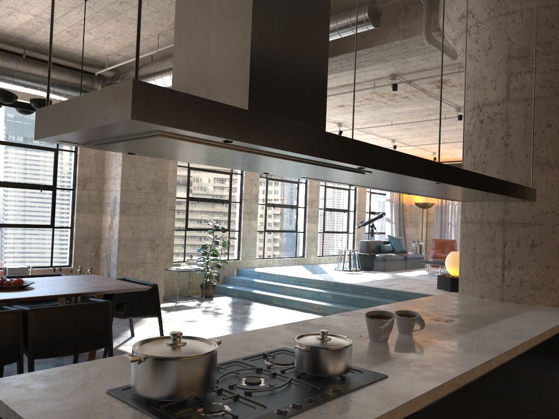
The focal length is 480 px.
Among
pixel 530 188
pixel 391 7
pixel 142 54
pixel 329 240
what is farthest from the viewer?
pixel 329 240

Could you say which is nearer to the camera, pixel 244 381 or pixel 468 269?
pixel 244 381

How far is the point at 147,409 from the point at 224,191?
29.8ft

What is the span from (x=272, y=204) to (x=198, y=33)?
32.3ft

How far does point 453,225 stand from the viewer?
49.9 feet

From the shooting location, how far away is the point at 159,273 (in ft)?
27.6

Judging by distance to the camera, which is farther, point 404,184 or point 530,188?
point 530,188

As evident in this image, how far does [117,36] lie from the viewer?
245 inches

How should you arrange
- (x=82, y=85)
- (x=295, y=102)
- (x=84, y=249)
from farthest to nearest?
1. (x=84, y=249)
2. (x=82, y=85)
3. (x=295, y=102)

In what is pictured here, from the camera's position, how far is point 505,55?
3.78 metres

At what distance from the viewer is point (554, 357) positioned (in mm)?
2816

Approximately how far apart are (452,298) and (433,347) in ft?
5.66

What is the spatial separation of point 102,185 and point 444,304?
6.44 m

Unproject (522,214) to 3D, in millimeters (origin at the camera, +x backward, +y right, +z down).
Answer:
(-3649, 1829, 39)

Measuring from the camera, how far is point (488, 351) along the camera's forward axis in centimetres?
217

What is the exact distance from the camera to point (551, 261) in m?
3.57

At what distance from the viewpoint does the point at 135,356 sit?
4.57 feet

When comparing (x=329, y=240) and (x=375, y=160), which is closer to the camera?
(x=375, y=160)

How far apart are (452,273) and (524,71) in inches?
198

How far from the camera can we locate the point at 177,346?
57.7 inches

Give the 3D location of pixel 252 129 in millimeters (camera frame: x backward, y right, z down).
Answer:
(-1333, -74, -220)

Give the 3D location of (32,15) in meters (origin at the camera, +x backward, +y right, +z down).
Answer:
(-5.67, -2.89, -2.27)

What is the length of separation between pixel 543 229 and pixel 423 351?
204 cm
